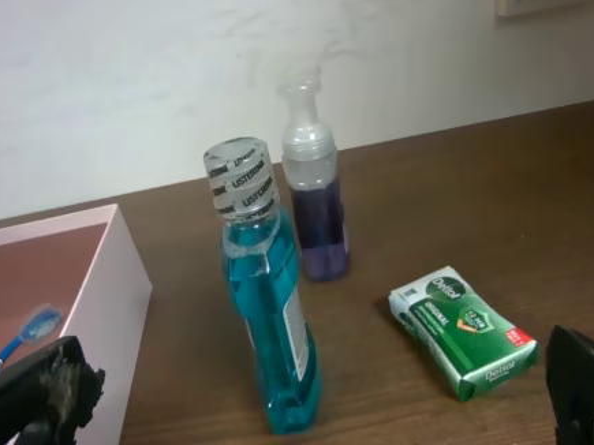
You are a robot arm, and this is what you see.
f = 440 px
[INFO] the mouthwash bottle at x=261, y=258 L/R of the fingertips: Left.
[INFO] the blue toothbrush at x=45, y=320 along-axis offset from the jaw tips: 24 cm.
[INFO] end effector lateral offset to the blue toothbrush at x=45, y=320: Left: 23 cm.
[INFO] gripper advance to level with the mouthwash bottle at x=261, y=258: 11 cm.
